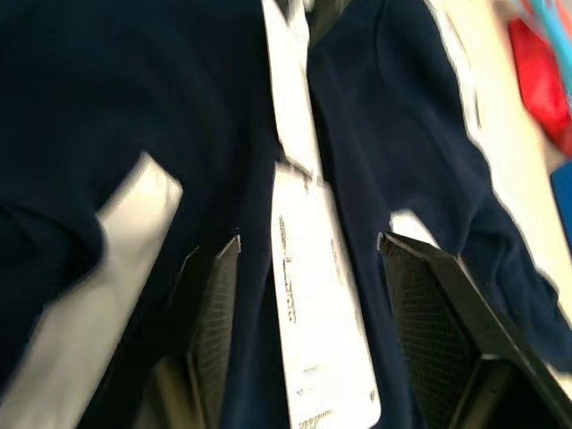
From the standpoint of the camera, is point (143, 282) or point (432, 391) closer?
point (432, 391)

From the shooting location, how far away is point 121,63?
127mm

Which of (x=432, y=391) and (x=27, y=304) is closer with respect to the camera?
(x=432, y=391)

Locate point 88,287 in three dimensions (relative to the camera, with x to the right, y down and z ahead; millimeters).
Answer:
(-61, 23, 109)

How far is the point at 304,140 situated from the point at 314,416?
0.118 meters

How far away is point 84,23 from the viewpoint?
120mm

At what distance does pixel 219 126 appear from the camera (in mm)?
152

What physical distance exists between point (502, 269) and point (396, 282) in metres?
0.225

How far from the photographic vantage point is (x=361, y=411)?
5.72 inches

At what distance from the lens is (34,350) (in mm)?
95

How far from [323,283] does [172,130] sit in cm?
9.0

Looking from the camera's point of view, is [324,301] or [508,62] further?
[508,62]

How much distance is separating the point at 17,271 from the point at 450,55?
11.06 inches

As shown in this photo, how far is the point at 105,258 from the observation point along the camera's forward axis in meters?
0.111

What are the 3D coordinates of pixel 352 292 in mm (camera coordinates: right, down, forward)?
(32, 36, 164)

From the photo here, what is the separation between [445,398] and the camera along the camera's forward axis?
65 millimetres

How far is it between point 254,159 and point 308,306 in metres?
0.065

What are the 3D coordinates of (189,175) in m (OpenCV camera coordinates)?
(-0.037, -0.016, 0.141)

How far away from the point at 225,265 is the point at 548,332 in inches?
12.42

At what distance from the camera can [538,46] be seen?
0.461 metres

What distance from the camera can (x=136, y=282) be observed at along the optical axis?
0.118 meters

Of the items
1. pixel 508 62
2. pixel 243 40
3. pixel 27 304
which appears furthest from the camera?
pixel 508 62

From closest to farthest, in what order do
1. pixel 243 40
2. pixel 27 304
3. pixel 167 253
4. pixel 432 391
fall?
pixel 432 391 → pixel 27 304 → pixel 167 253 → pixel 243 40
